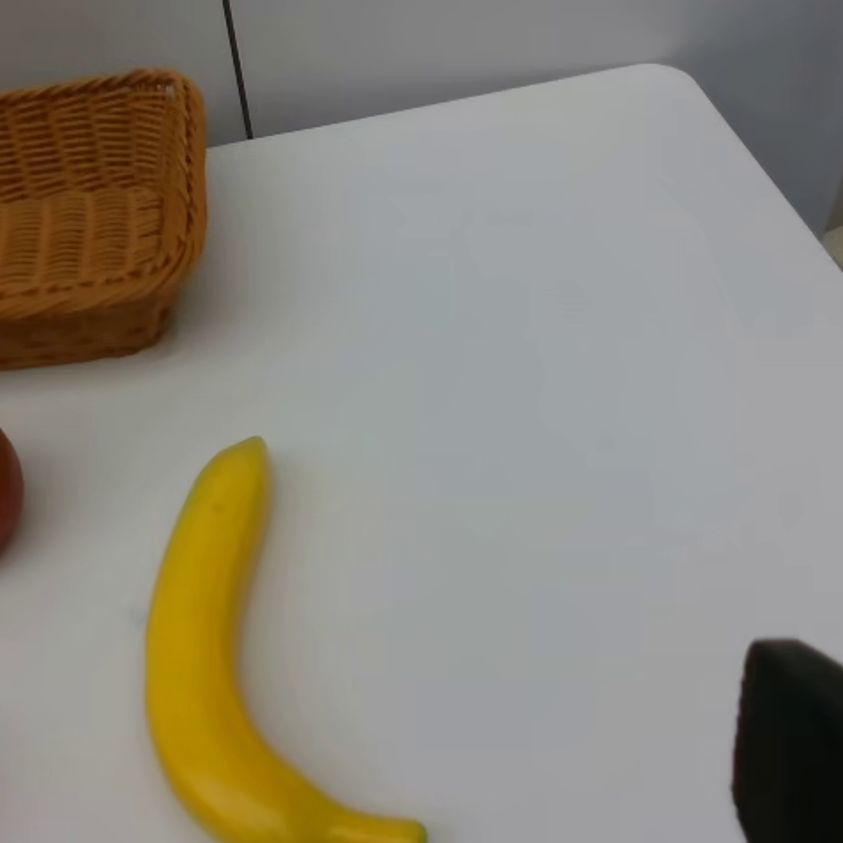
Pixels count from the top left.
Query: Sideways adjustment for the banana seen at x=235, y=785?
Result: 2.5 cm to the left
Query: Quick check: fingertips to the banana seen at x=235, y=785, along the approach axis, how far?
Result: Approx. 18.5 cm
